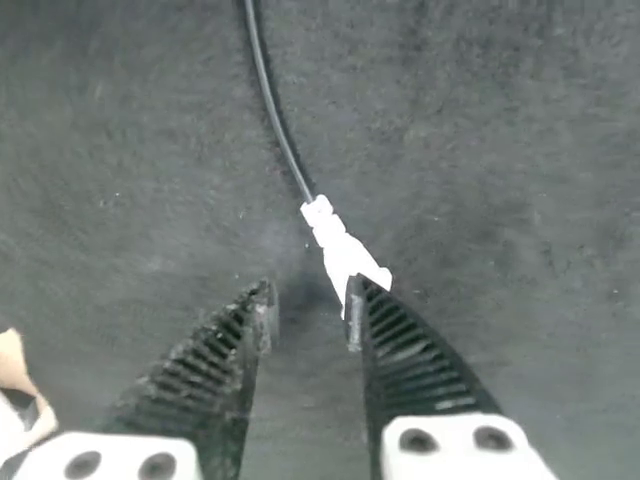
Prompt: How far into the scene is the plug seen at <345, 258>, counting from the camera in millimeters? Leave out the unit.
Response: 152

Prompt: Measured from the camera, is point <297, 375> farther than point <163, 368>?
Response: Yes.

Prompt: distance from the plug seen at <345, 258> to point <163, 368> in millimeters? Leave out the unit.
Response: 74

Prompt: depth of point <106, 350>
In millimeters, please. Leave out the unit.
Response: 170

